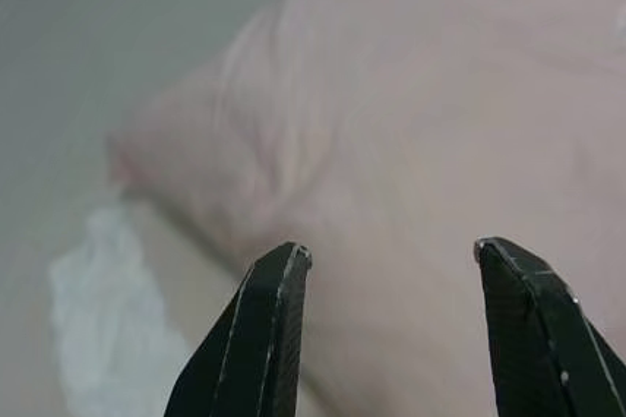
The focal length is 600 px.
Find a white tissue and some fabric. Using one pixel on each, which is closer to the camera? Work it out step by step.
White tissue: pixel (122, 353), depth ≈ 42.9 cm
Fabric: pixel (534, 68), depth ≈ 32.5 cm
Compare the depths: 32.5 < 42.9
Closer: fabric
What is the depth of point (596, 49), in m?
0.326
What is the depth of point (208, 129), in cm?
36.8
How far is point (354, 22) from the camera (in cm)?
36.6
